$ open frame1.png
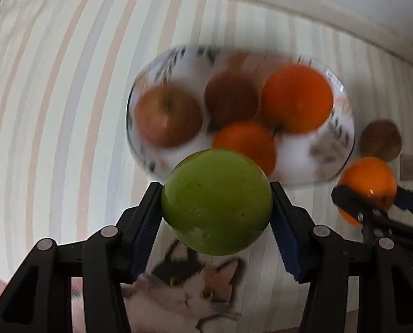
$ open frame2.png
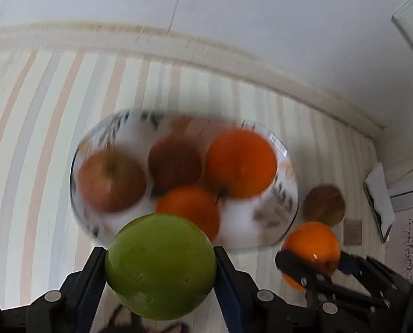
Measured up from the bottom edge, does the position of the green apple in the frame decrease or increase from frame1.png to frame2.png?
Decrease
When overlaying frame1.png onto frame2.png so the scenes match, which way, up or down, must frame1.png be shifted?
Down
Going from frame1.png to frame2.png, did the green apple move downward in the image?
Yes
